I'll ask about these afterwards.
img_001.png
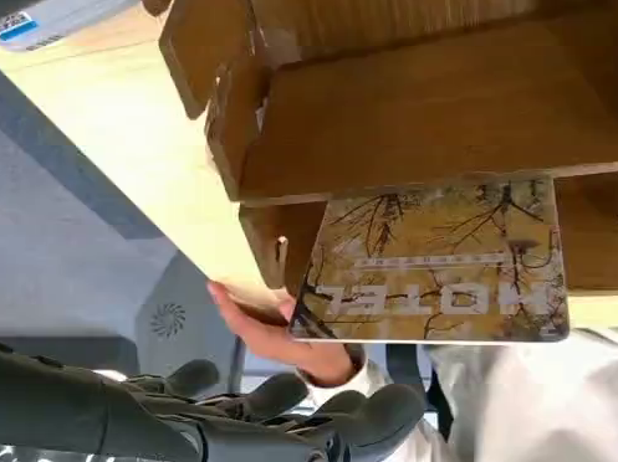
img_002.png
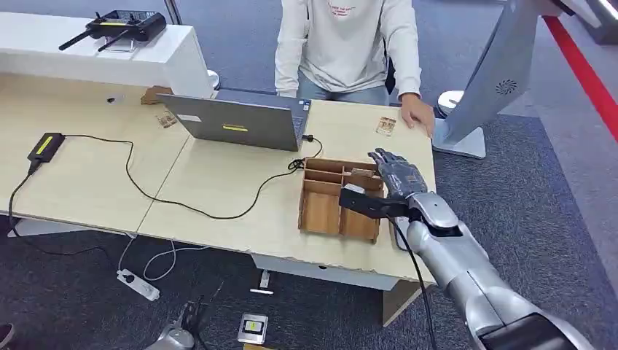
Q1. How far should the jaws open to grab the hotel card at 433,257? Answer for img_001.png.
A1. 2.1 inches

